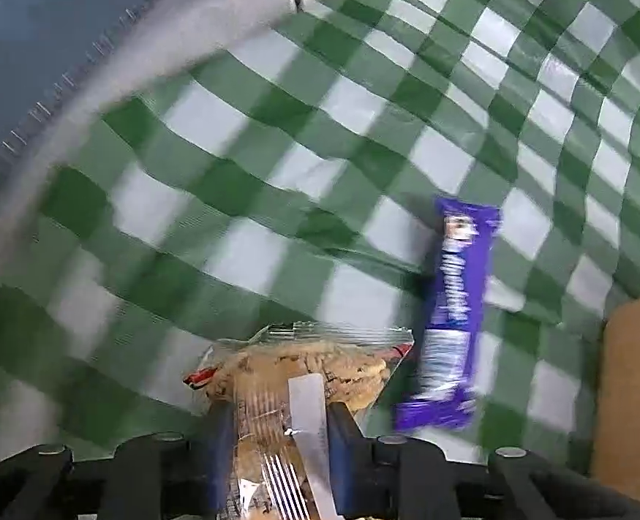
1. Tell me which of the green-checked cloth @ (589, 12) and the purple bar @ (453, 313) is more distant from the lens.
the green-checked cloth
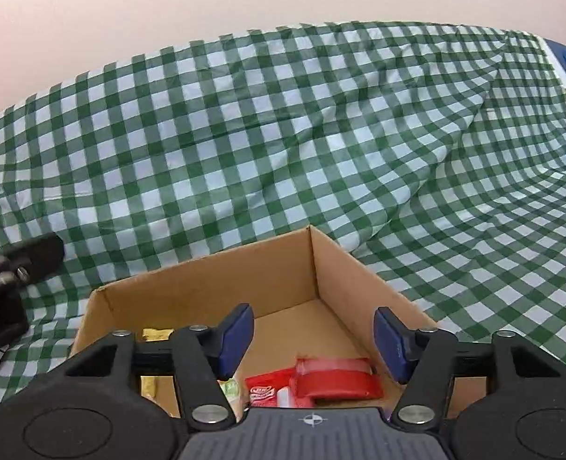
2. Tell me which of the open cardboard box @ (270, 277) and the surface at (192, 438) is more distant from the lens.
the open cardboard box @ (270, 277)
